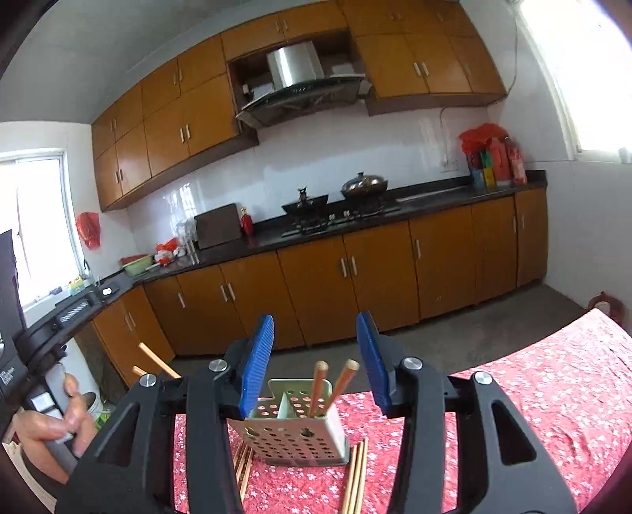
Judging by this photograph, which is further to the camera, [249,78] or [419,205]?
[249,78]

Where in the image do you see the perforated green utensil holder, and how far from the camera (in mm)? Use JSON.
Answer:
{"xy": [296, 439], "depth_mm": 231}

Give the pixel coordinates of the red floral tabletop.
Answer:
(553,395)

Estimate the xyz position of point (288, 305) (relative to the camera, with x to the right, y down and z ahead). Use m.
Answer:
(-0.163, 0.292, 1.454)

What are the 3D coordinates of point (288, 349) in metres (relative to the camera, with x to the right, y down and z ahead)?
(-0.185, 0.639, 1.605)

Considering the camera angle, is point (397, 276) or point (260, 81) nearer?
point (397, 276)

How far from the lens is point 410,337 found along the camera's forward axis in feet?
4.52

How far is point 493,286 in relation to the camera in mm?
1316

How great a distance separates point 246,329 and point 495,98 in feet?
8.39

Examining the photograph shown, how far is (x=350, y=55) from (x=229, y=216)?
64.31 inches

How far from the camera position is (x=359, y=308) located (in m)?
1.43

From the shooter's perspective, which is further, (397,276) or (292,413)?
(397,276)

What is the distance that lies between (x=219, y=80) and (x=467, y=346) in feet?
7.61

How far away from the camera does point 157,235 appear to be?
203.9 cm

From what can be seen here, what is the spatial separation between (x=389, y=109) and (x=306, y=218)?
40.92 inches

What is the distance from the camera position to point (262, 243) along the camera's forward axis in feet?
4.75

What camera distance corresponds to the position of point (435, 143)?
161.7cm

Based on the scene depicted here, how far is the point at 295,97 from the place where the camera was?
125.9 centimetres

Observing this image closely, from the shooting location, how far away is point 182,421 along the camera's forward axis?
0.36 m
